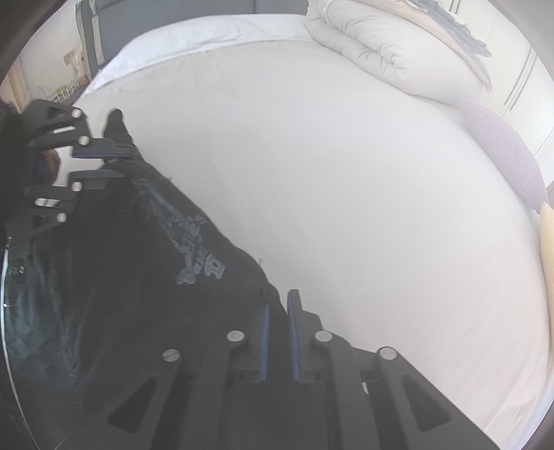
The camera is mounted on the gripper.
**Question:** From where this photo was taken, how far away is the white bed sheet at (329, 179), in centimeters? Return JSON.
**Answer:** {"value_cm": 22.3}

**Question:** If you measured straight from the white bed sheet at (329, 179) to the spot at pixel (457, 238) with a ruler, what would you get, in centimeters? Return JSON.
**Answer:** {"value_cm": 18.0}

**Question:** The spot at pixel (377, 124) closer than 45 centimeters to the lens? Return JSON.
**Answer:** {"value": true}

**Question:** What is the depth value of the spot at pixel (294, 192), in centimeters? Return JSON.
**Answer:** {"value_cm": 21.3}

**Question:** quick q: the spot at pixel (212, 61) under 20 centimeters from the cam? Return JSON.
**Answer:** {"value": false}

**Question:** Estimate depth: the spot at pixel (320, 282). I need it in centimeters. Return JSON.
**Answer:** {"value_cm": 17.3}

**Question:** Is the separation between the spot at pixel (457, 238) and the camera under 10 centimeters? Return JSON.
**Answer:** {"value": false}

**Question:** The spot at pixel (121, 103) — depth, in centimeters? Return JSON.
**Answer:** {"value_cm": 33.0}

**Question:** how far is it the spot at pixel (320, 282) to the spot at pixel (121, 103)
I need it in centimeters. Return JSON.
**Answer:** {"value_cm": 56.0}

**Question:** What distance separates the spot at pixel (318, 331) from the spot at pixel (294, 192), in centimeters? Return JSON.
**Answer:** {"value_cm": 15.4}

